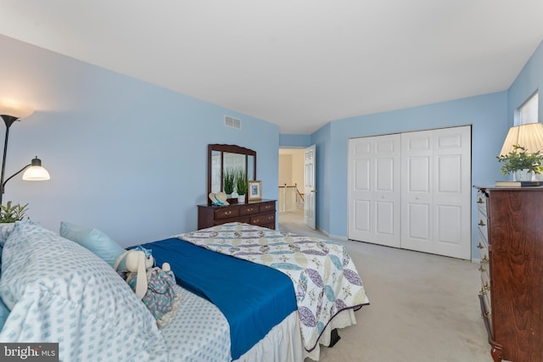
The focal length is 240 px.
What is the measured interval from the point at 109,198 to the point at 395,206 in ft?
14.2

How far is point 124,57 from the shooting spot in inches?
94.4

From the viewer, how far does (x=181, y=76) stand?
2.86m

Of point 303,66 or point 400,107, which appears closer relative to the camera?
point 303,66

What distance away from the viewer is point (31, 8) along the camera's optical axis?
1740 millimetres

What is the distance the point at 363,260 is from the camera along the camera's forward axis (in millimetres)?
3543

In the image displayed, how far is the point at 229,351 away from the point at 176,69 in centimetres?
276

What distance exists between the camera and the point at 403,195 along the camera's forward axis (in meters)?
4.12

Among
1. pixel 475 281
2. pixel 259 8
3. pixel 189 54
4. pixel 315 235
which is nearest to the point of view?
pixel 259 8

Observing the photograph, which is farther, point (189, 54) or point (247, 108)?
point (247, 108)

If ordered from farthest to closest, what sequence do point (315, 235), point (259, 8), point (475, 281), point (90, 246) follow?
point (315, 235), point (475, 281), point (259, 8), point (90, 246)

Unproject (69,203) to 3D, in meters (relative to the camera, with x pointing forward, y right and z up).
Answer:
(2.40, -2.06, -0.22)

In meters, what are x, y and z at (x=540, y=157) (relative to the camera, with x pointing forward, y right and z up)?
(1.65, 1.87, 0.17)

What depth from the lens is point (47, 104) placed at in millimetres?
2281

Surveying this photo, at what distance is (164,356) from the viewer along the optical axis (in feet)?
2.57

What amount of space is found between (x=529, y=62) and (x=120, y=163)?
4530 millimetres

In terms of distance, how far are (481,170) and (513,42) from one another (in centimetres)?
192

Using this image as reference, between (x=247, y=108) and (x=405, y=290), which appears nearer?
(x=405, y=290)

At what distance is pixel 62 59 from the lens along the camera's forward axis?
7.76 feet

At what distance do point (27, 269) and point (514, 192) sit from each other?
2.41 m

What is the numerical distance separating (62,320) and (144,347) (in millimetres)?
272

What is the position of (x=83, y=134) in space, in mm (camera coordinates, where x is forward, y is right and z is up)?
(2500, -1990, 494)

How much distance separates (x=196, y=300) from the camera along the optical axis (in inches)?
44.8
